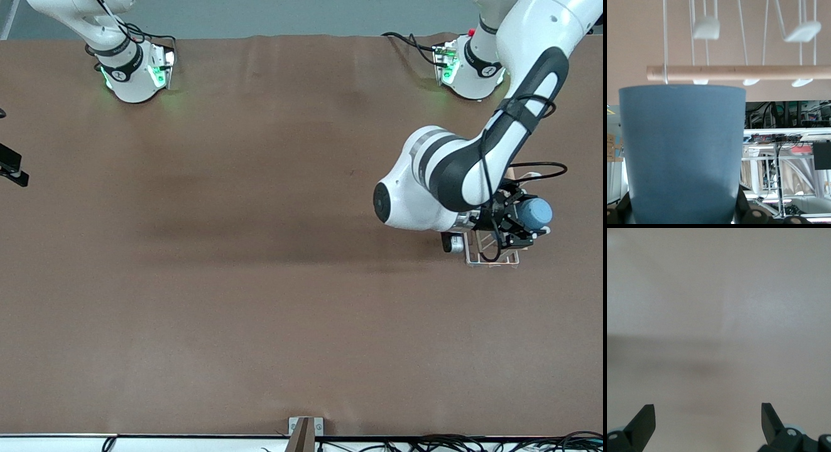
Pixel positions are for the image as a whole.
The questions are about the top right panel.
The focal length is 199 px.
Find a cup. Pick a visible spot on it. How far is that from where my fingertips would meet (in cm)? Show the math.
Where the fingertips would meet: pixel (686, 199), depth ≈ 16.4 cm
Cup: pixel (683, 163), depth ≈ 9.8 cm
Ahead = object depth - fingertip depth = 9.8 - 16.4 = -6.6 cm
Right of the fingertips ≈ 0.2 cm
Down from the fingertips ≈ -4.3 cm
Distance = √(ahead² + right² + down²) = √((-6.6)² + 0.2² + (-4.3)²) = 7.9 cm
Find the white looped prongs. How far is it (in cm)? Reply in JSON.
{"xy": [705, 26], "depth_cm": 20.9}
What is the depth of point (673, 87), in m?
0.089
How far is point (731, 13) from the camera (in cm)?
34.9
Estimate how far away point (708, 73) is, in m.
0.188
